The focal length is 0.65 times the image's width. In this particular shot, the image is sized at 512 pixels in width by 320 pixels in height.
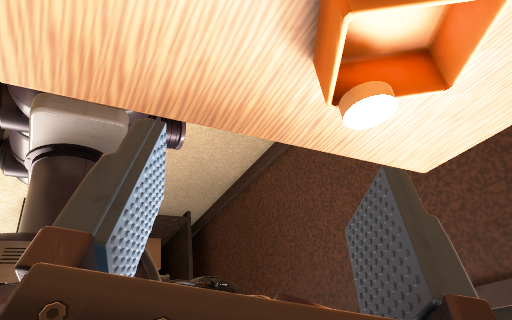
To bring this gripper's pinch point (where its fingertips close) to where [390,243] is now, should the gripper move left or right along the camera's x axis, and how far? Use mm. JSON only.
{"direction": "right", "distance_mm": 38}

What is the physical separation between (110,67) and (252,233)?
5.967 ft

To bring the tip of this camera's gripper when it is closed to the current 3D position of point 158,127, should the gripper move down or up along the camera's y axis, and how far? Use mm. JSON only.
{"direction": "up", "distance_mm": 19}

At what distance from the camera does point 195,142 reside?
187.1 cm

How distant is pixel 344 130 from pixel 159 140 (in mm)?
458

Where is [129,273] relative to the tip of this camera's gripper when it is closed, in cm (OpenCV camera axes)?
(-4.1, 2.5, -3.0)

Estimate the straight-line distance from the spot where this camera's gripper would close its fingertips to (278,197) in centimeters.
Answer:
179.0

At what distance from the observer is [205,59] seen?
372 mm

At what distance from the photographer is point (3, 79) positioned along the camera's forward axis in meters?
0.358

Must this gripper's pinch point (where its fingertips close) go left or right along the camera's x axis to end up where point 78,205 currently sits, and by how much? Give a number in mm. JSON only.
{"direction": "left", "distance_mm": 46}

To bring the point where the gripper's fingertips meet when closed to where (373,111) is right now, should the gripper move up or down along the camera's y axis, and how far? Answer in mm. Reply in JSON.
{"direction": "up", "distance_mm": 58}

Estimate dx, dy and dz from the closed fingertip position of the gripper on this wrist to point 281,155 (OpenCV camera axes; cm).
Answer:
(14.3, -3.4, 181.4)

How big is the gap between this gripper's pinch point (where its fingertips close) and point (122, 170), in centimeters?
5.6

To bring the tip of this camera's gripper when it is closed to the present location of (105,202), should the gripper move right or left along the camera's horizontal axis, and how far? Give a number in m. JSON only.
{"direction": "left", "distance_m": 0.041}

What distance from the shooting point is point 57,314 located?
0.182 feet

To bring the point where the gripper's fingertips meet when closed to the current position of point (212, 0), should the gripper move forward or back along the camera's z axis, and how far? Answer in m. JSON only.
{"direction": "forward", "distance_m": 0.182}

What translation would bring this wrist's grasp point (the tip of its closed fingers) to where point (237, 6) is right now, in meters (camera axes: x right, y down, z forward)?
(-0.021, -0.155, 0.191)

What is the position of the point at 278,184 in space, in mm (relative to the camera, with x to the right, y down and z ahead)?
(128, 139, 1926)

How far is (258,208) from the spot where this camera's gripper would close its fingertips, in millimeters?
1965

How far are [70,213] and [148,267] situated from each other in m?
0.500
